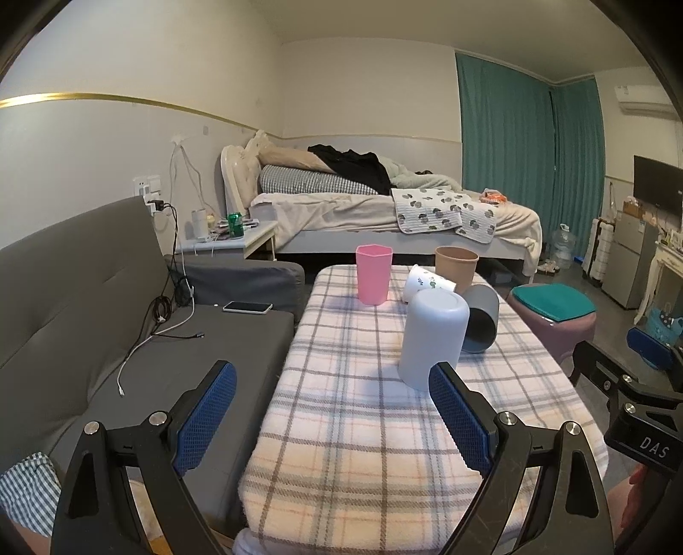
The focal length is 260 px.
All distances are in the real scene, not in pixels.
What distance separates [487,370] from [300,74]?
3.351 metres

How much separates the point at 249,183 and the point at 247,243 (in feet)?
2.412

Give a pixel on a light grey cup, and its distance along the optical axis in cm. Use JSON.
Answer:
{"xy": [433, 337], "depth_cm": 24.7}

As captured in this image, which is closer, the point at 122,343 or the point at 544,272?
the point at 122,343

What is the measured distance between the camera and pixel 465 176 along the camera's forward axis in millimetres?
2657

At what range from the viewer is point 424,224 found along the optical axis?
145.7 cm

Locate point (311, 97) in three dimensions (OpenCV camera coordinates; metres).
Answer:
(-0.223, -2.231, 2.408)

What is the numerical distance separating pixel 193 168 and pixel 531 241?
2.130 meters

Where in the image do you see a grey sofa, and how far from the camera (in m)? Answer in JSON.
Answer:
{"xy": [107, 299], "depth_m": 0.553}

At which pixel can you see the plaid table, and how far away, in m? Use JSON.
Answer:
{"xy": [363, 448], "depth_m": 0.211}

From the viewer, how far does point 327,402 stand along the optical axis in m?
0.267

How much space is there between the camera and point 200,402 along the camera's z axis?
76mm

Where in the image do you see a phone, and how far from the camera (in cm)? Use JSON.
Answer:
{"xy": [248, 306], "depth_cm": 86.5}

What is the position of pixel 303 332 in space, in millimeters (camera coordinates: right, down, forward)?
(-42, 60, 393)

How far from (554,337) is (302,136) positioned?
301.0cm

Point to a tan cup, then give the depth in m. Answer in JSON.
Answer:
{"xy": [456, 265], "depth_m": 0.429}

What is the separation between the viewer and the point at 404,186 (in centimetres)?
180.3

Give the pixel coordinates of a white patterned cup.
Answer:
(427,284)

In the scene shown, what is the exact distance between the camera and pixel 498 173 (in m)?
2.556

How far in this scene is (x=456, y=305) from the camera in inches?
9.69

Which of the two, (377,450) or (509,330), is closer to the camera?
(377,450)

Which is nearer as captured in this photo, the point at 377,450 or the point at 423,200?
the point at 377,450

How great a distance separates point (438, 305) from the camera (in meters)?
0.247
